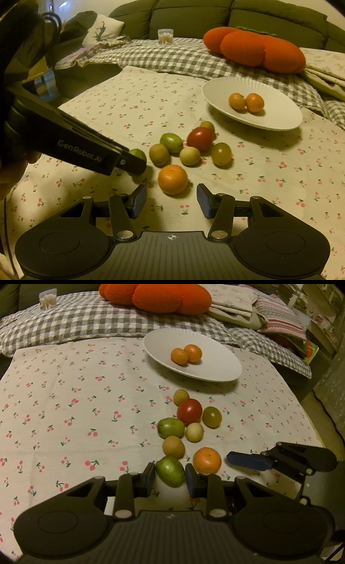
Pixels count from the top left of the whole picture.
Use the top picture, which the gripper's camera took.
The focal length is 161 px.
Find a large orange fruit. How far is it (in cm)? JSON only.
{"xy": [172, 179], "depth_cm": 17.2}
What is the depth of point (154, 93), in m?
0.380
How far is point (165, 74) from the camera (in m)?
0.473
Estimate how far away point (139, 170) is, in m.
0.163
